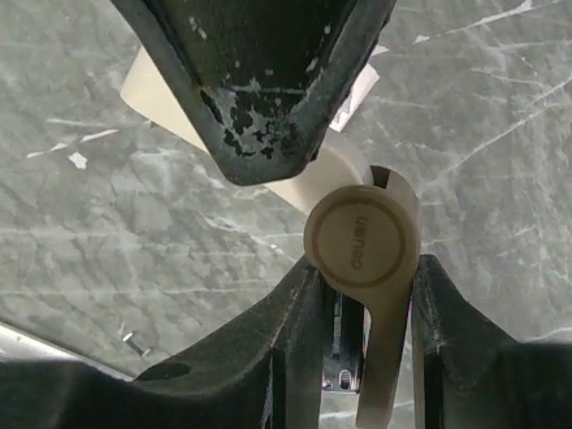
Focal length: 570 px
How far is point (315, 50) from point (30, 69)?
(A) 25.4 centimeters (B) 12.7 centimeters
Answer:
A
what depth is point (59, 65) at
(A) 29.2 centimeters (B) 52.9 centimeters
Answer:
A
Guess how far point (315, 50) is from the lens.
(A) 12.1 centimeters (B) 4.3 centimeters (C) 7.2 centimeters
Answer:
C
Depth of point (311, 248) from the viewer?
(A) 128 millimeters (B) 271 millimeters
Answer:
A
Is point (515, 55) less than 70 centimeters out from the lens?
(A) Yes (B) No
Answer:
A
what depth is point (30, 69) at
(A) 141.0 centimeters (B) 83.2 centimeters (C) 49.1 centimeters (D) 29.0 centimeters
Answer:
D
